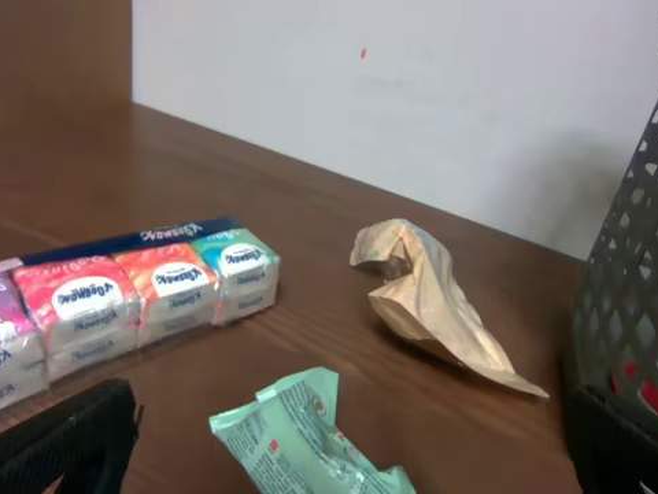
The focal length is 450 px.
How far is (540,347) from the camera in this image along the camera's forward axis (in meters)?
0.403

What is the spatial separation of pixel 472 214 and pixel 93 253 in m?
0.473

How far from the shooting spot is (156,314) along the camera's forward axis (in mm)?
294

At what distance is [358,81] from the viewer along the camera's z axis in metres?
0.584

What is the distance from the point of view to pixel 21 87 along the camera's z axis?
0.552 metres

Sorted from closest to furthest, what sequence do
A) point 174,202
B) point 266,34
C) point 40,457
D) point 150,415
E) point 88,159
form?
point 40,457 → point 150,415 → point 174,202 → point 88,159 → point 266,34

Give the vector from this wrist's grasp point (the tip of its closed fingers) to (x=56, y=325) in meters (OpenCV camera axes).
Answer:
(-0.154, 0.010, 0.158)

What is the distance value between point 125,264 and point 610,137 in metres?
0.530

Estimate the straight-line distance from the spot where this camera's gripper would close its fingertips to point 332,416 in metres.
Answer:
0.184

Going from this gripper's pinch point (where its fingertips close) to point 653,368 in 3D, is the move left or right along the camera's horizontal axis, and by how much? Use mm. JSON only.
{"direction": "right", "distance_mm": 171}

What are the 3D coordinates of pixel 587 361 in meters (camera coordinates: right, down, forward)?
(0.194, 0.086, 0.322)

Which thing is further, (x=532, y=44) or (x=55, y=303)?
(x=532, y=44)

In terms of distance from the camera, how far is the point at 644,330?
24.6 centimetres

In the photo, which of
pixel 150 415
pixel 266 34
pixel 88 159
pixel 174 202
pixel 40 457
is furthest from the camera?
pixel 266 34

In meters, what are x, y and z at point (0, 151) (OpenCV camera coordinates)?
(-0.365, -0.106, 0.510)

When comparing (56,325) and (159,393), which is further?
(159,393)

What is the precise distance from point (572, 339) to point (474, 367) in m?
0.108

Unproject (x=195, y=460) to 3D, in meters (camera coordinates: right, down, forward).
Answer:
(-0.076, 0.121, 0.256)

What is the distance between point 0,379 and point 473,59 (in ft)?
1.756

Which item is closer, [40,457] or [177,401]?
[40,457]

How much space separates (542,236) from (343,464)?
479 millimetres

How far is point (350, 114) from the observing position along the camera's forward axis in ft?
1.995

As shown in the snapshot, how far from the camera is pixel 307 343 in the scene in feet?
1.150

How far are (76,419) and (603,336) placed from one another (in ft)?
1.064

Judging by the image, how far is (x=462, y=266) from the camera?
0.502m

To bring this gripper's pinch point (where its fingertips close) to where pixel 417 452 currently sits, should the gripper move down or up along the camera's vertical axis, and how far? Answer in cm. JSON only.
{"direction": "down", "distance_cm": 10.0}

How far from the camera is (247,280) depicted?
0.335 meters
